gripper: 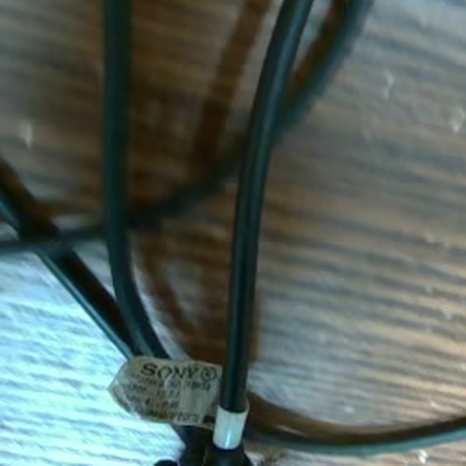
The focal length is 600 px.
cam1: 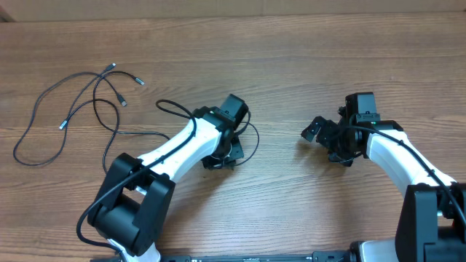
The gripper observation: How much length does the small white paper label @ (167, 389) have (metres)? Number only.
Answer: 0.018
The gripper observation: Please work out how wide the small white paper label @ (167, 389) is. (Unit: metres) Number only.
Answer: 0.011
